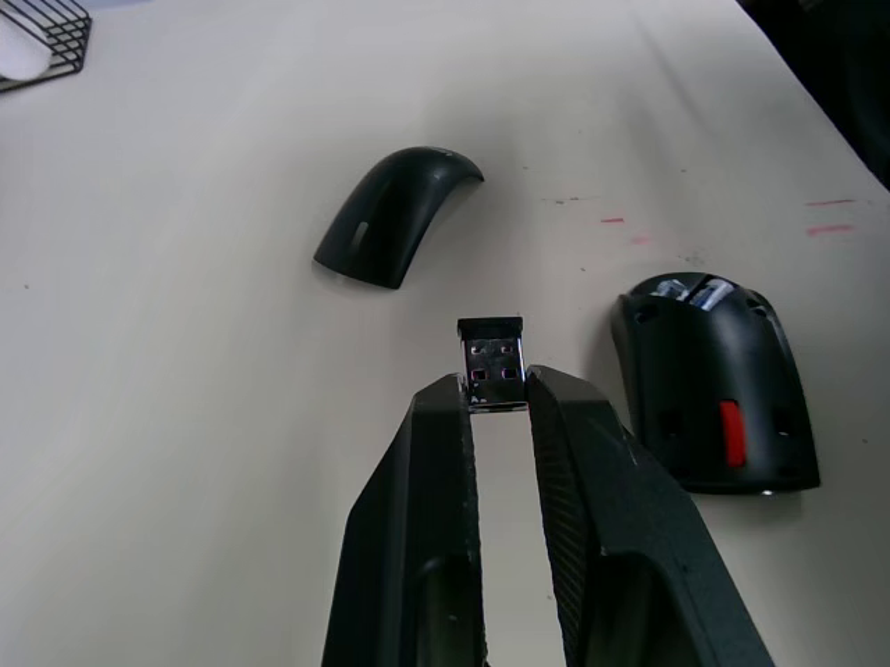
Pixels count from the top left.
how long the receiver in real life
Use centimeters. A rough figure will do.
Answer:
Measured along its longest side, the receiver is about 2 cm.
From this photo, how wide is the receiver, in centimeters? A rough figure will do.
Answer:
To fit around the receiver, the fingers should spread 1 cm.
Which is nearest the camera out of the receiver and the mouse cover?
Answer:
Comparing the receiver with the mouse cover, the nearer to the camera is the receiver.
